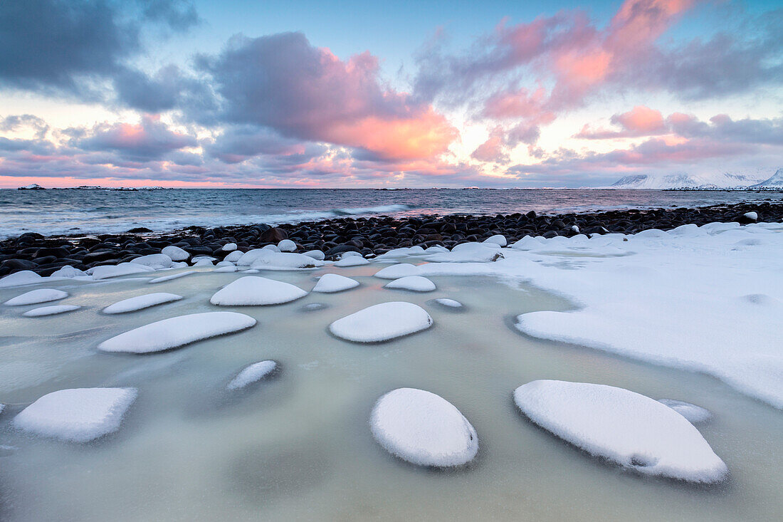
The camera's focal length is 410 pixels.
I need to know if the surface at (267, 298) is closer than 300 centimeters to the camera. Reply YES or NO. YES
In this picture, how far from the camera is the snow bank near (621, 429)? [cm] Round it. 136 centimeters
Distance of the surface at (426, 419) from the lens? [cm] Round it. 136 centimeters
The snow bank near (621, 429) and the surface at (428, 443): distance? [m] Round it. 0.65 meters
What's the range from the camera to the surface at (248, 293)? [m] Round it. 1.42 meters
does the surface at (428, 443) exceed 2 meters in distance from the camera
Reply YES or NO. NO
